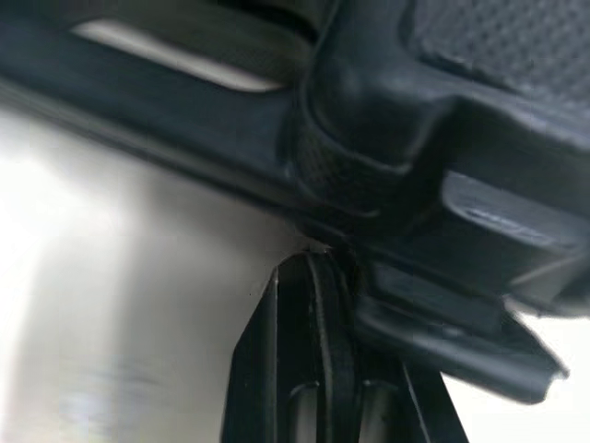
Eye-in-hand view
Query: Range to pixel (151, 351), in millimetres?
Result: 85 mm.
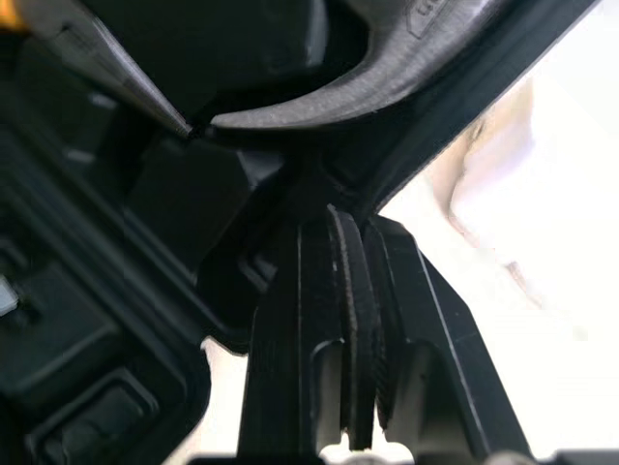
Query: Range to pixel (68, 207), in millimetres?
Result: 113 mm.
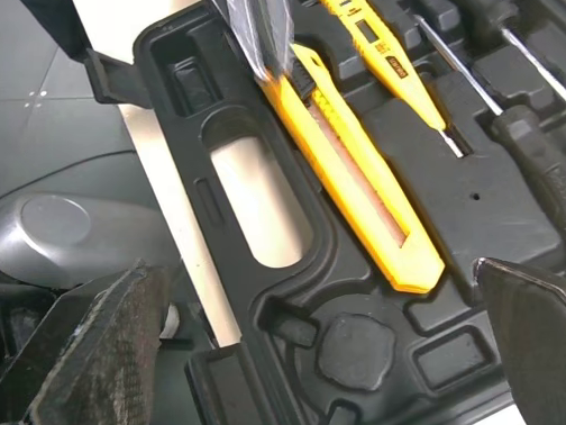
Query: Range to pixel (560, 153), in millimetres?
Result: 167 mm.
